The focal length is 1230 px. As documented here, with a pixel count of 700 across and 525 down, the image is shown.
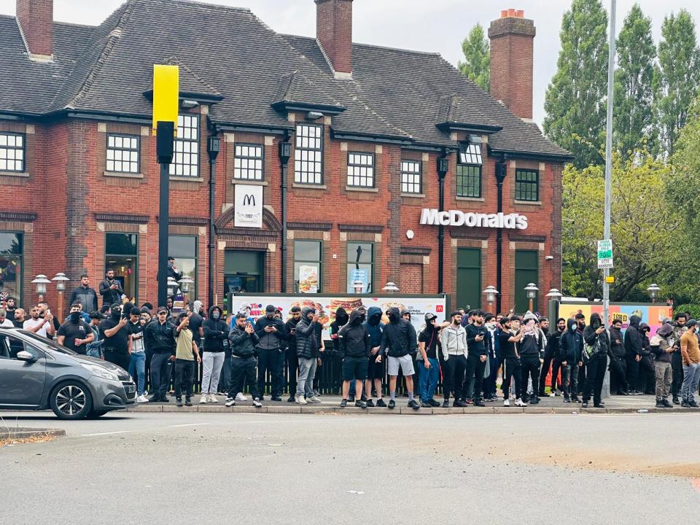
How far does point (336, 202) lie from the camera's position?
39375 mm

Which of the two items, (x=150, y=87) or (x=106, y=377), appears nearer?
(x=106, y=377)

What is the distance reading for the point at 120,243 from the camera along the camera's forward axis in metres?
36.1

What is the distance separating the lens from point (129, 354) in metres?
22.2

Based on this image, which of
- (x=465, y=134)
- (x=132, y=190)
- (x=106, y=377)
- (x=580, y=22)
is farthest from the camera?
(x=580, y=22)

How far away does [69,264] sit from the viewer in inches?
1393

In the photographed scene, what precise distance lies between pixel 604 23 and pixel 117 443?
59.6 meters

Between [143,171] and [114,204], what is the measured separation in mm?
1301

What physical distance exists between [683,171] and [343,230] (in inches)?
535

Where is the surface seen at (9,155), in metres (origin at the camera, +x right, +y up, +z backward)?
(-10.12, 3.17, -36.44)

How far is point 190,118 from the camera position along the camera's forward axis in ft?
121

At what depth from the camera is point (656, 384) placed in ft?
81.4

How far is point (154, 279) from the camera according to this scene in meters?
36.1

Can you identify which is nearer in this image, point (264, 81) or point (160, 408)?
point (160, 408)

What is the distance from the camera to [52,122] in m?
36.5

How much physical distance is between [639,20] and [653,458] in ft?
201

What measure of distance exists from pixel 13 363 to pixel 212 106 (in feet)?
65.1

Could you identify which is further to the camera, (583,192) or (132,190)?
(583,192)

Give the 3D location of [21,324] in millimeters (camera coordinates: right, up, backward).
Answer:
(-6455, -1225, -24109)

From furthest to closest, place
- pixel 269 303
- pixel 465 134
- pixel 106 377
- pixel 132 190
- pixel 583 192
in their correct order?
pixel 583 192 > pixel 465 134 > pixel 132 190 > pixel 269 303 > pixel 106 377

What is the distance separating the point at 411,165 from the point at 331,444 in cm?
2758

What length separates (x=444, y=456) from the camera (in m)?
14.2

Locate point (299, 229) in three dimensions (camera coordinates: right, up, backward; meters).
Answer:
(-1.60, 1.05, -38.66)
